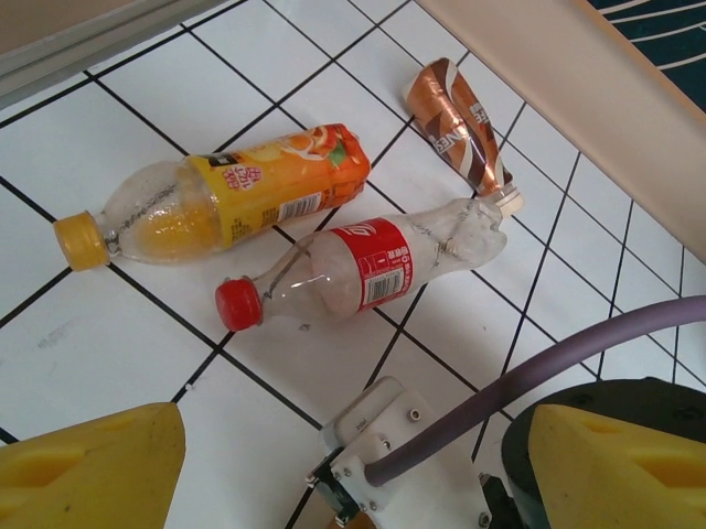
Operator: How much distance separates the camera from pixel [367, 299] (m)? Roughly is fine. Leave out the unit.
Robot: 0.29
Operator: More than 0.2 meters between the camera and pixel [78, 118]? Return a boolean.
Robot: true
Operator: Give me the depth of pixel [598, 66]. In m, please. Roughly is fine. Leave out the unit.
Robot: 0.54
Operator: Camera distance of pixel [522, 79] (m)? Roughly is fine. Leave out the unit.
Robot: 0.59
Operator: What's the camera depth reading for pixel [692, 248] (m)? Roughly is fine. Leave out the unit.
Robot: 0.61
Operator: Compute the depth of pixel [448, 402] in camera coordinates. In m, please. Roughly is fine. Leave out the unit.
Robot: 0.34
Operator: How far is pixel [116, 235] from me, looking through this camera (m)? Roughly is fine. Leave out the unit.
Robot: 0.24
